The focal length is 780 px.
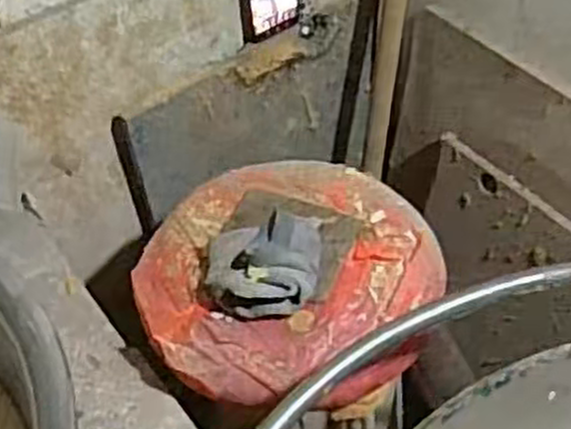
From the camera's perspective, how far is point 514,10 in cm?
100.7

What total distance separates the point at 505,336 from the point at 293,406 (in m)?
0.684

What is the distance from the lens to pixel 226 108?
1051 millimetres

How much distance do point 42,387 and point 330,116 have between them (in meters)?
0.722

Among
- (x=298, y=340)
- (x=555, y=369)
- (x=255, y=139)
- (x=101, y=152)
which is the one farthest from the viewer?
(x=255, y=139)

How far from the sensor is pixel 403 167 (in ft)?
4.181

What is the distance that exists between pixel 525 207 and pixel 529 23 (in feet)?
0.834

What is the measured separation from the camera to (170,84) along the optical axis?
1000 mm

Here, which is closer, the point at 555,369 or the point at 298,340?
the point at 555,369

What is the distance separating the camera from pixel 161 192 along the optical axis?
1058 mm

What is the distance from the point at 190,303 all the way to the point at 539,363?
36.0cm

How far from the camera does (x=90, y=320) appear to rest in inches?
34.01

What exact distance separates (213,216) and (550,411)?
43.7 cm

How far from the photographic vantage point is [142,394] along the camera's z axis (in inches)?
31.93

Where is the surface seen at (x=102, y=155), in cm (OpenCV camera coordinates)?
(-23.6, -7.6, 100.1)

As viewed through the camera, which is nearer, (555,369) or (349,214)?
(555,369)

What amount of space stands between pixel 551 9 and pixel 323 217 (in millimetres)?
390

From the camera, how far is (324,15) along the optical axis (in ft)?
3.538

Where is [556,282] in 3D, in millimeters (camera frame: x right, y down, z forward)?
(231, 58, 670)

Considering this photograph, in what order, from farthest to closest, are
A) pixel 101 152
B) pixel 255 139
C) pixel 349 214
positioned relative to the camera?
1. pixel 255 139
2. pixel 101 152
3. pixel 349 214

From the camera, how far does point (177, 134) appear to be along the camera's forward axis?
40.10 inches

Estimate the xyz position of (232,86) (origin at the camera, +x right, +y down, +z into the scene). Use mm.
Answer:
(-71, -169, 1036)

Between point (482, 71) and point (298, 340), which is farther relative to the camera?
point (482, 71)
